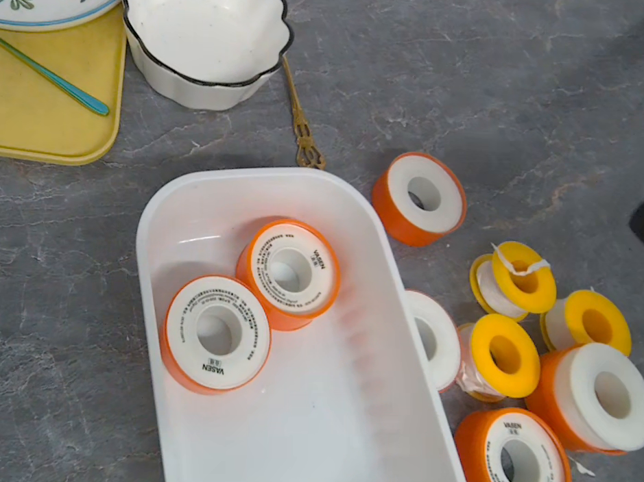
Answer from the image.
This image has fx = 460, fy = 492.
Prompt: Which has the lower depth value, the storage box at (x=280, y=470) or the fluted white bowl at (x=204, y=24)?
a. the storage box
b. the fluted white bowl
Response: a

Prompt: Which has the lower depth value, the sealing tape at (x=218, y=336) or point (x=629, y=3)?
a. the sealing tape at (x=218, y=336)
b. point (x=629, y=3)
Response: a

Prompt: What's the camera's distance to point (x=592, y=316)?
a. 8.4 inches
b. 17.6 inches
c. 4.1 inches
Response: b

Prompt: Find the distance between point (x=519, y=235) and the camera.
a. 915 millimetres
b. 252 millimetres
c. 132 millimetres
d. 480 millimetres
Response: d

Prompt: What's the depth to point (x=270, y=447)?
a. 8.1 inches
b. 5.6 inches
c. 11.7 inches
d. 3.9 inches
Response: c

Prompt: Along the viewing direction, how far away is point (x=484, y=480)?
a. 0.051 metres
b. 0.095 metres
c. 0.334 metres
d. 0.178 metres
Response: c

